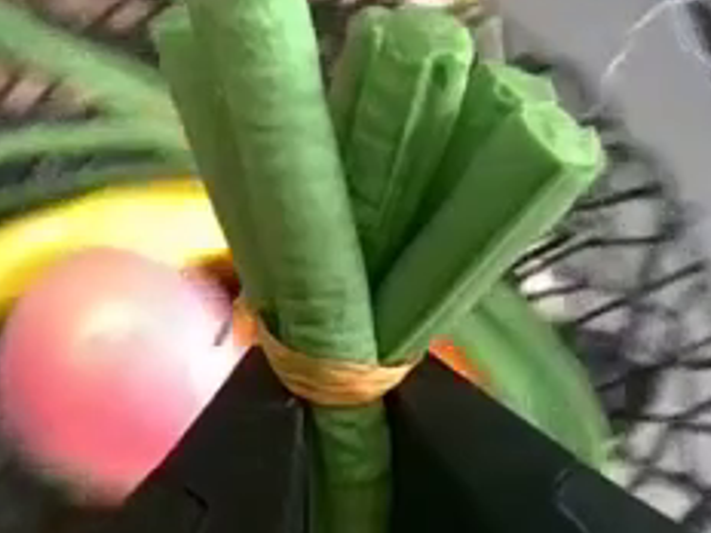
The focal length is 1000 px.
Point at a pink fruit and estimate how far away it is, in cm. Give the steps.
Location: (114, 362)
Opposite edges: (32, 460), (173, 271)
Span in the image = sqrt((173 - 32)**2 + (460 - 271)**2) = 236 px
Real span ~ 6.7 cm
Distance from the camera = focal length * real span / span in the image = 1000 * 6.7 / 236 = 28.4 cm
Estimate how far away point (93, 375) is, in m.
0.266
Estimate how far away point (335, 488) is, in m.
0.092
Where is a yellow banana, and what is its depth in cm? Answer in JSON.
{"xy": [148, 215], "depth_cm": 31.7}
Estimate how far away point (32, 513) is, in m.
0.315
